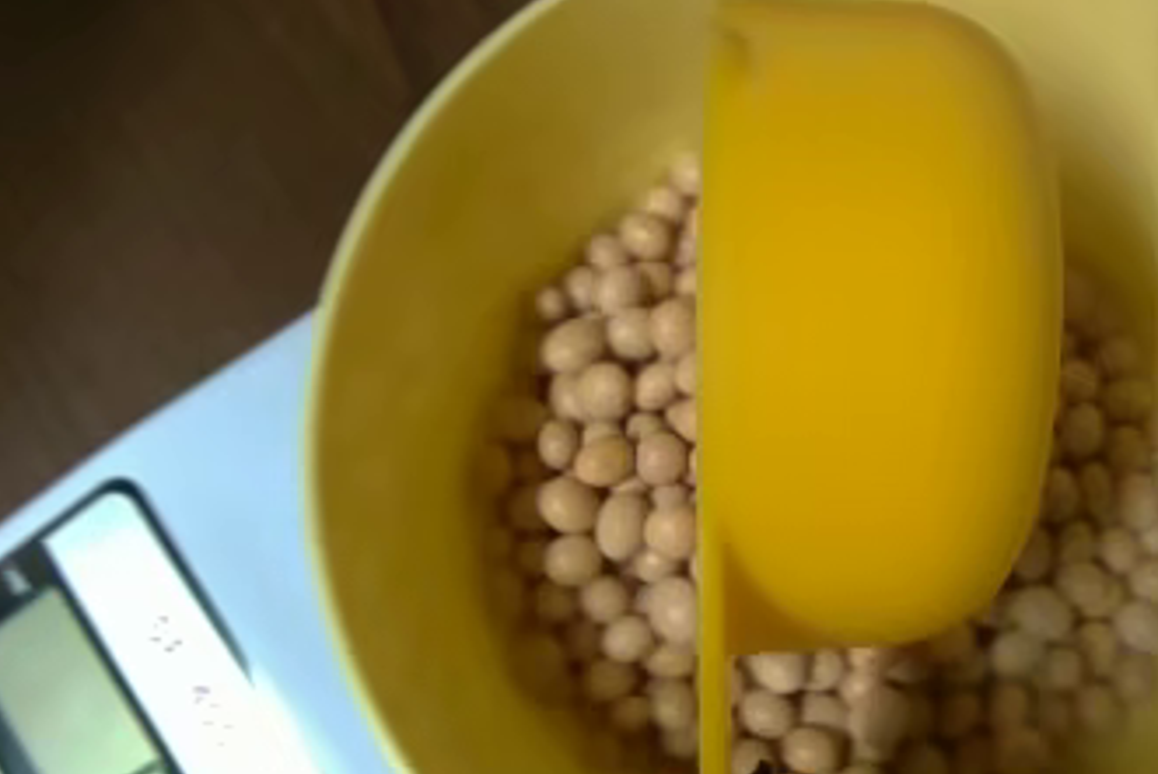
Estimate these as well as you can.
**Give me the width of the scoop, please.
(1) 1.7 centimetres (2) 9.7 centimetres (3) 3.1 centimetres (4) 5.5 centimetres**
3

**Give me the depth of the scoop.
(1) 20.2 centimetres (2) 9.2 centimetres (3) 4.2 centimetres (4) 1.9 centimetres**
2

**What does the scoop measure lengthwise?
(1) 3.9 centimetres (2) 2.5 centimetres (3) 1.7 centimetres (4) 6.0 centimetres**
4

